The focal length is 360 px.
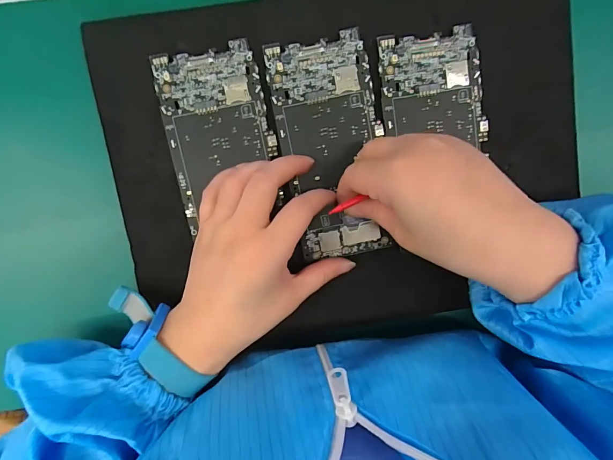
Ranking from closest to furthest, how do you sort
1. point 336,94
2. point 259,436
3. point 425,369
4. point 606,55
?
point 259,436, point 425,369, point 336,94, point 606,55

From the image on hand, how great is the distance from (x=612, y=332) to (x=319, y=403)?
162mm

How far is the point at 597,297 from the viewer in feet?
0.617

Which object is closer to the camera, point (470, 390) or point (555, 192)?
point (470, 390)

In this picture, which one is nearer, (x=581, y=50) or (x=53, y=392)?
(x=53, y=392)

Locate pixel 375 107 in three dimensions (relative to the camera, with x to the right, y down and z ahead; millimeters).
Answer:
(50, -89, 259)

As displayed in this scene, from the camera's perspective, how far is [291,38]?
0.249m

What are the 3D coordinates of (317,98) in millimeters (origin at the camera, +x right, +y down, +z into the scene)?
(8, -94, 255)

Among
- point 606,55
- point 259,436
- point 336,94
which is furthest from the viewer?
point 606,55

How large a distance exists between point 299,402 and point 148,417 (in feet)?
0.319

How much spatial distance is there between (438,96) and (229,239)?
0.180 meters

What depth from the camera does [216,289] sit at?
22.4cm

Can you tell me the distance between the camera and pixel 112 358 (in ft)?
0.769

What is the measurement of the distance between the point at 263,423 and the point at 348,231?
5.49 inches

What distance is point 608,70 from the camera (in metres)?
0.365

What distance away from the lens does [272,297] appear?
23.2 centimetres

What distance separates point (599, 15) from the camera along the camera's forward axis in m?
0.363

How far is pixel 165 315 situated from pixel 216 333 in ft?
0.148

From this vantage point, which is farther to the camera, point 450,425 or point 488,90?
point 488,90

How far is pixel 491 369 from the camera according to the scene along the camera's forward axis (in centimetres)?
21.5

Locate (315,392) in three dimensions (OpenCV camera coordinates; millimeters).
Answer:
(5, 89, 198)

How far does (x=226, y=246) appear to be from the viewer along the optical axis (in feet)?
0.740

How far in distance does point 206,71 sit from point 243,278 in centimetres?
14.6
